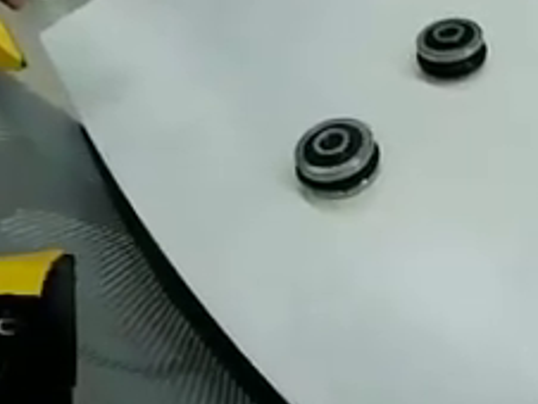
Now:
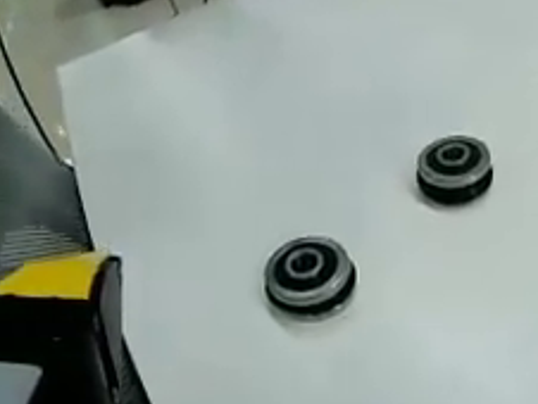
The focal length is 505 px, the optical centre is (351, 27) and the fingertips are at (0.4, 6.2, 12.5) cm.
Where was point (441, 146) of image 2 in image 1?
[437, 27]
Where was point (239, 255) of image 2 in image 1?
[262, 147]
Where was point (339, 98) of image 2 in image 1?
[329, 6]
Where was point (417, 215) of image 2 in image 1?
[422, 91]
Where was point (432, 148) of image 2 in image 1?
[428, 29]
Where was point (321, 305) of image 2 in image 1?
[349, 179]
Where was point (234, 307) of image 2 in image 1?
[266, 194]
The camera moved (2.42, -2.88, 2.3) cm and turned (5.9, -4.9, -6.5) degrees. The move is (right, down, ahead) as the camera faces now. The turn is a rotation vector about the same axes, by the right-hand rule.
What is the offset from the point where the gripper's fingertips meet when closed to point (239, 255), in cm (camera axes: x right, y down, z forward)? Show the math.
In image 1: (262, 147)
Lens distortion: too large to triangulate
Estimated depth ≈ 25.5 cm
Right of the camera ≈ -6.2 cm
Down from the camera ≈ 12.7 cm
Offset = (right, down, depth) - fingertips = (-6.2, 12.7, 25.5) - (0.4, 6.2, 12.5) = (-6.6, 6.5, 13.0) cm
Between the fingers? no
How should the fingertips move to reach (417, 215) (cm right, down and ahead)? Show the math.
In image 1: (422, 91)
Lens distortion: too large to triangulate
Estimated depth ≈ 26.2 cm
Right of the camera ≈ 3.6 cm
Down from the camera ≈ 10.3 cm
Offset = (right, down, depth) - fingertips = (3.6, 10.3, 26.2) - (0.4, 6.2, 12.5) = (3.2, 4.1, 13.7) cm
Between the fingers? no
